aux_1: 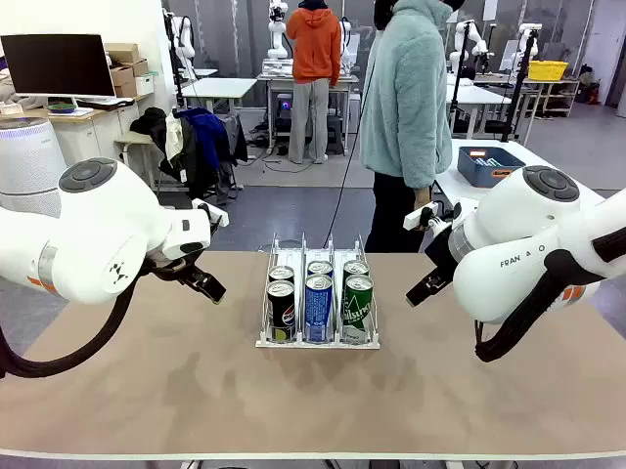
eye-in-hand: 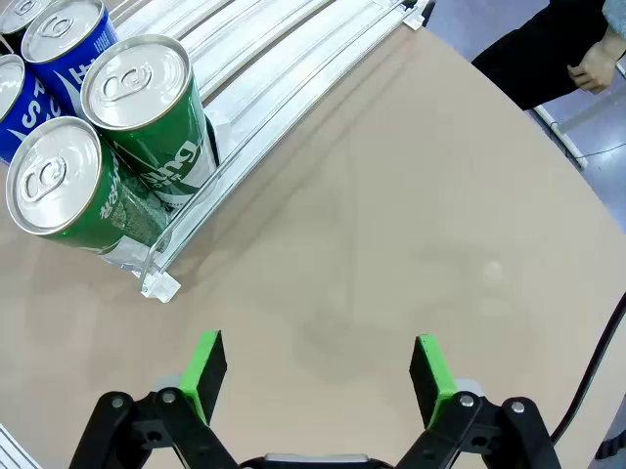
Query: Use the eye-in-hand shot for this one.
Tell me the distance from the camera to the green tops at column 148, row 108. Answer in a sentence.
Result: The estimated depth of the green tops at column 148, row 108 from the camera is 126 millimeters.
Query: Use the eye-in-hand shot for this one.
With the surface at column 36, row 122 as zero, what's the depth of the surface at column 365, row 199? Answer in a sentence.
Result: The depth of the surface at column 365, row 199 minus the depth of the surface at column 36, row 122 comes out to 138 millimeters.
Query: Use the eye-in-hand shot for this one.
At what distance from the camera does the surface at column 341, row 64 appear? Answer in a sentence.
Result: The camera depth at the surface at column 341, row 64 is 293 millimeters.
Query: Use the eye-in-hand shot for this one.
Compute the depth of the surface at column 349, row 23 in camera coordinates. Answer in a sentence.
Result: Relative to the camera, the surface at column 349, row 23 sits at a depth of 304 millimeters.
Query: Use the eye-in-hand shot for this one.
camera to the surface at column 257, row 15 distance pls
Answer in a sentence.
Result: The z-distance from the camera to the surface at column 257, row 15 is 292 millimeters.
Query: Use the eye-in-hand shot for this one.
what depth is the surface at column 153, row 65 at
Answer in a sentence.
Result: The distance from the camera to the surface at column 153, row 65 is 129 millimeters.
